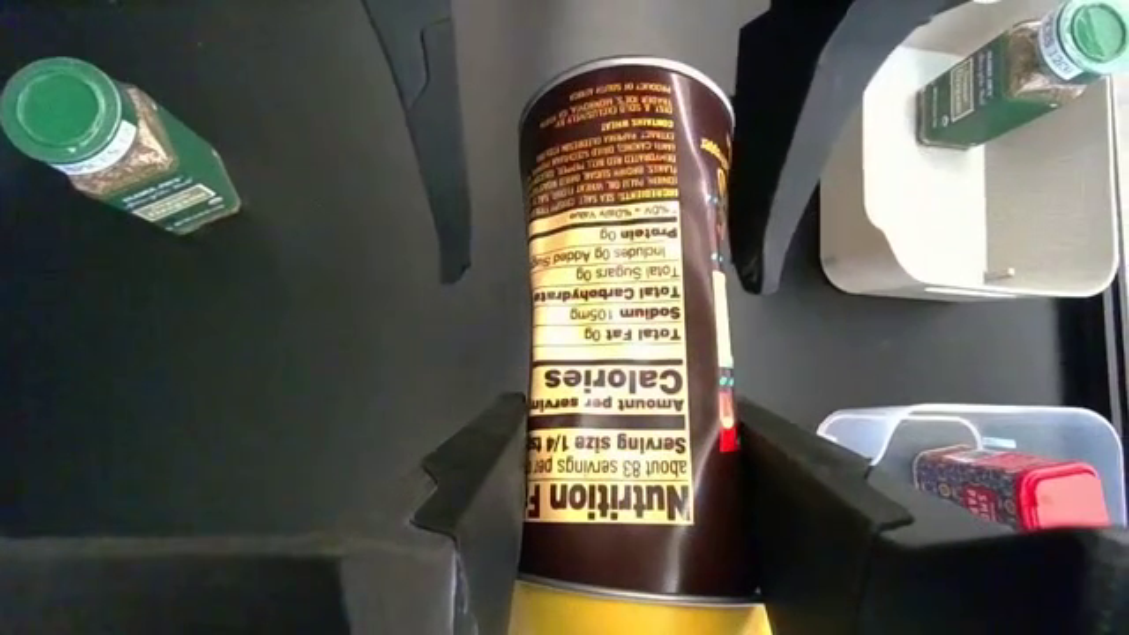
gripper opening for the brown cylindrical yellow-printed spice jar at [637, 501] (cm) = 3.5
